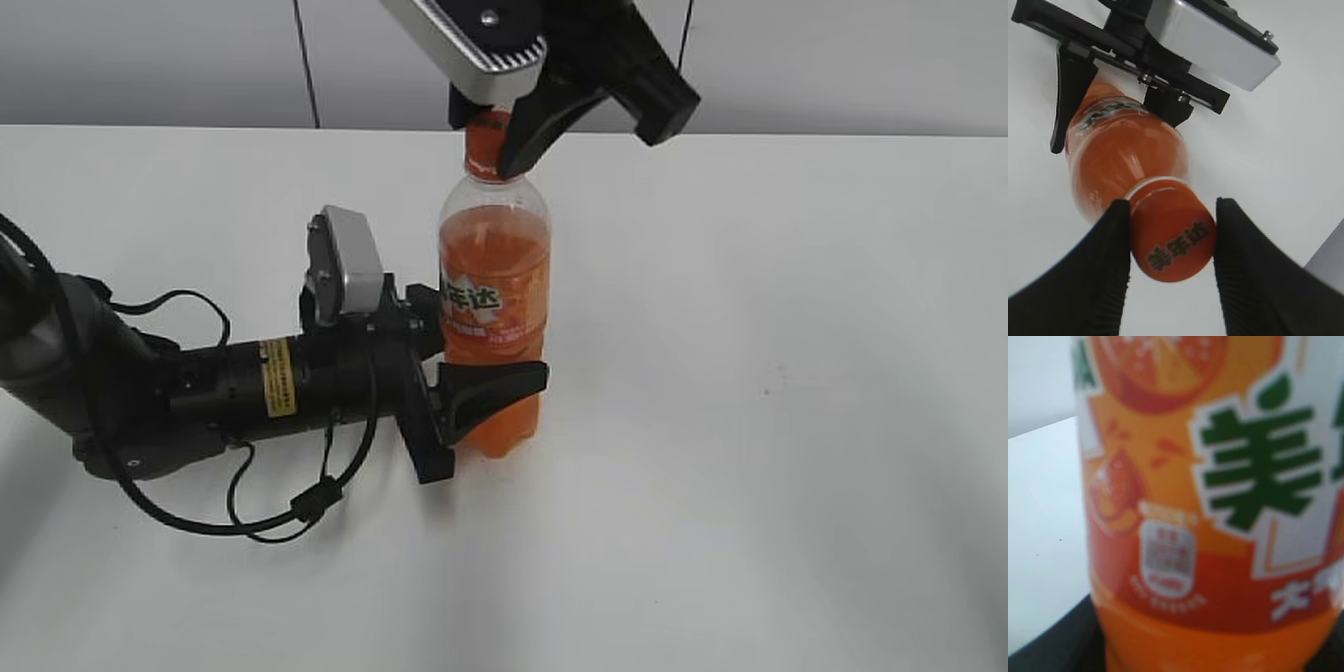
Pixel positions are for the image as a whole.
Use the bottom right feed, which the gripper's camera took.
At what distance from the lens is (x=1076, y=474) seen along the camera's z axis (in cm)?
44.2

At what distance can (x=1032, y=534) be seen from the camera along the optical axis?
1.076 feet

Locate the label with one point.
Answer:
(1218,475)

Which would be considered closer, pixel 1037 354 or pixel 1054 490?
pixel 1054 490

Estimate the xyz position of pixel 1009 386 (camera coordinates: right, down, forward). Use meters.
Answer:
(-0.276, -0.196, 0.592)

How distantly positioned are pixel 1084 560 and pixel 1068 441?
304 mm

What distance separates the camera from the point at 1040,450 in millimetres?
510

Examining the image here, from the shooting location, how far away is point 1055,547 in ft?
1.020

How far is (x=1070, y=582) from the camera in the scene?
0.899ft

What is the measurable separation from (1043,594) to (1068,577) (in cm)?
2.2

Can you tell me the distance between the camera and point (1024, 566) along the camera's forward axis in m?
0.290

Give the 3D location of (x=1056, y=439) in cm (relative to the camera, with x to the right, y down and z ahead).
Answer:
(-18.7, -10.1, 55.3)

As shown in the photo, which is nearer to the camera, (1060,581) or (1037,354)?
(1060,581)

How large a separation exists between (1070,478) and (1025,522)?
0.332 ft

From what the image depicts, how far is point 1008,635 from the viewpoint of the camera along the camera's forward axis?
9.08 inches

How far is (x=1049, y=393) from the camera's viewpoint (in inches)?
26.27

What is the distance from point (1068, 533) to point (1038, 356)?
1.410 ft

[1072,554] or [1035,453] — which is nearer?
[1072,554]
